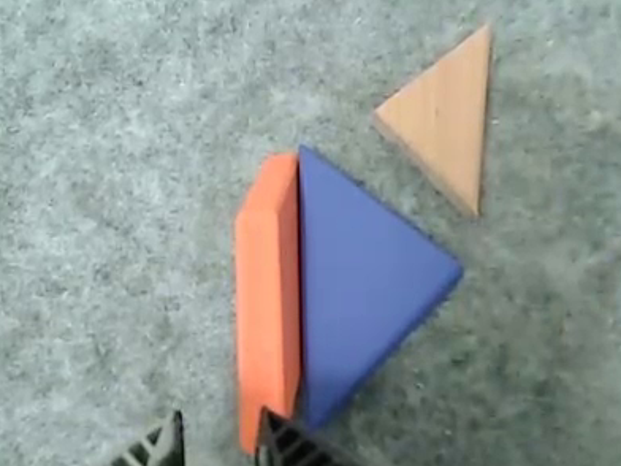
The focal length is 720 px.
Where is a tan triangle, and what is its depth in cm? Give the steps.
Location: (447, 114)
Edges: (375, 113), (484, 120)
Span in the image = sqrt((484 - 375)^2 + (120 - 113)^2) = 109 px
True span ≈ 2.3 cm
Distance from the camera = focal length * true span / span in the image = 720 * 2.3 / 109 = 15.2 cm
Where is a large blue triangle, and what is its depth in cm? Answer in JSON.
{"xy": [365, 273], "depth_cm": 14.4}
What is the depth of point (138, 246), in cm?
17.0
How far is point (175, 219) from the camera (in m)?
0.169
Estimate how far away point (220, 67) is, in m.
0.175
